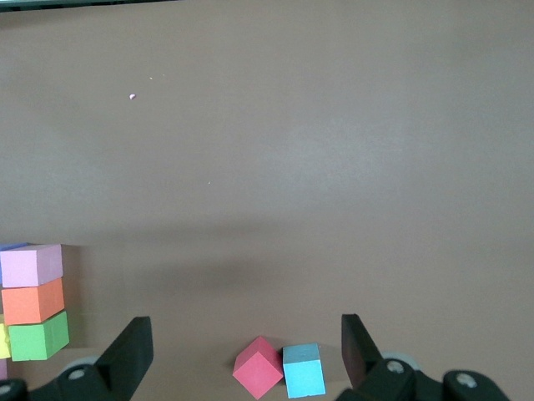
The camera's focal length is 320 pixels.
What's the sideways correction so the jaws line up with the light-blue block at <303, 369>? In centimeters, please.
Right 7.0 centimeters.

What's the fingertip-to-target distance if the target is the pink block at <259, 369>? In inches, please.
16.3 inches.

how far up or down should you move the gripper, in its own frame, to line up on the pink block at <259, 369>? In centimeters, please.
Down 25.2 centimeters.

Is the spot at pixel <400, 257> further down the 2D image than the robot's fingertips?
No.

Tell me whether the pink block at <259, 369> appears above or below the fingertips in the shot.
Below.

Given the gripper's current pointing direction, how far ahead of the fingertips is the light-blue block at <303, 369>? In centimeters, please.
33.0 centimeters.

